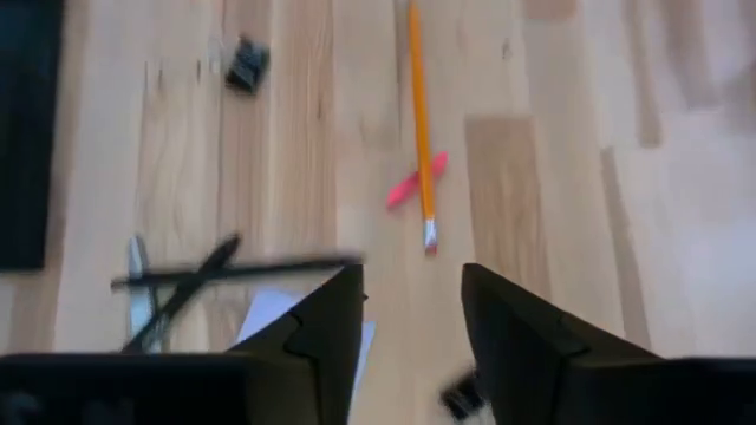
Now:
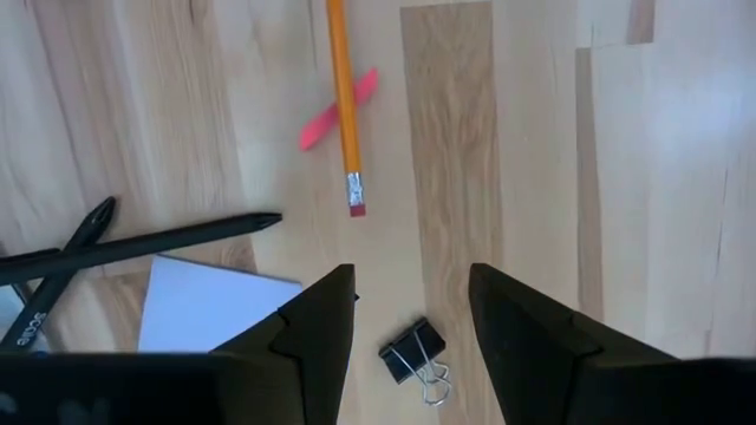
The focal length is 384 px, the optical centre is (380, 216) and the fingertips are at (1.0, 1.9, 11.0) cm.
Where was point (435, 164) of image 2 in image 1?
[491, 228]
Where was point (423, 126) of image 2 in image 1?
[481, 199]
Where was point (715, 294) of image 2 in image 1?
out of view
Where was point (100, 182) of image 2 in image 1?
[232, 225]
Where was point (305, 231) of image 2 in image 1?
[382, 276]
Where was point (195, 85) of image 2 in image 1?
[313, 163]
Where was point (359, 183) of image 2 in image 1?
[434, 228]
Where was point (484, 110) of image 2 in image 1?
[530, 191]
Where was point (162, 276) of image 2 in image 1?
[260, 306]
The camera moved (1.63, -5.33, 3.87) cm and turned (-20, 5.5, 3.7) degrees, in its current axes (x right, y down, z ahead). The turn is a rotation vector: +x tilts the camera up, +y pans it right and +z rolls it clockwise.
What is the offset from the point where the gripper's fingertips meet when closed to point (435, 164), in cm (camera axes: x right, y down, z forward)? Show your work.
Match in image 1: (491, 228)
Lens distortion: small
Without the rotation = (491, 228) rotated by (20, -5.5, -3.7) degrees = (453, 85)
Shift in y = 85 − 164 = -79 px
Pixels from centre = 85 − 216 = -131 px
Depth = (focal length × move down − pixels from centre × move ahead) ÷ shift = (384 × (-5.33) − (-131) × 3.87) ÷ (-79) = (-2046.72 − (-506.97)) ÷ (-79) = -1539.75 ÷ (-79) = 19.5 cm
Right of the camera = (x − centre x) × depth ÷ focal length = (435 − 380) × 19.5 ÷ 384 = 2.8 cm
Down from the camera = (y − centre y) × depth ÷ focal length = (164 − 216) × 19.5 ÷ 384 = -2.6 cm
Offset = (right, down, depth) − fingertips = (2.8, -2.6, 19.5) − (1.0, 1.9, 11.0) = (1.8, -4.5, 8.5) cm
Would closing now pinch that exact spot? no
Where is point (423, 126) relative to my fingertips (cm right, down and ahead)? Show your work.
Match in image 1: (481, 199)
Lens distortion: small
Without the rotation = (481, 199) rotated by (20, -5.5, -3.7) degrees = (443, 53)
Shift in y = 53 − 126 = -73 px
Pixels from centre = 53 − 216 = -163 px
Depth = (focal length × move down − pixels from centre × move ahead) ÷ shift = (384 × (-5.33) − (-163) × 3.87) ÷ (-73) = (-2046.72 − (-630.81)) ÷ (-73) = -1415.91 ÷ (-73) = 19.4 cm
Right of the camera = (x − centre x) × depth ÷ focal length = (423 − 380) × 19.4 ÷ 384 = 2.2 cm
Down from the camera = (y − centre y) × depth ÷ focal length = (126 − 216) × 19.4 ÷ 384 = -4.5 cm
Offset = (right, down, depth) − fingertips = (2.2, -4.5, 19.4) − (1.0, 1.9, 11.0) = (1.2, -6.4, 8.4) cm
Would closing now pinch that exact spot? no
